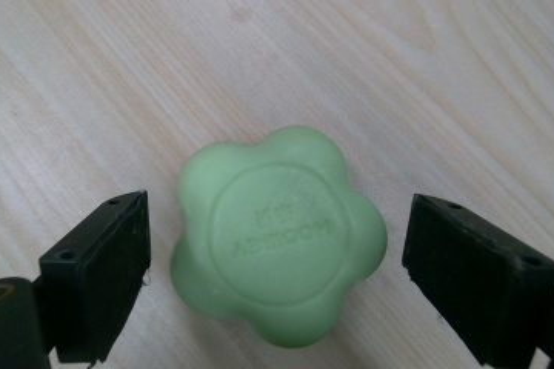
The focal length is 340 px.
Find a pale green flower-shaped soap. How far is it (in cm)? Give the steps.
Position in the image: (283, 239)
Endpoints: (178, 185), (371, 271)
Size in pixels = √((371 − 178)² + (271 − 185)²) = 211 px
Physical size ≈ 6.0 cm
Distance = focal length × physical size / size in pixels = 340 × 6.0 / 211 = 9.7 cm
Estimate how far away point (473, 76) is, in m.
0.136
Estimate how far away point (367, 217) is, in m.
0.095
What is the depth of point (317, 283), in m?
0.091
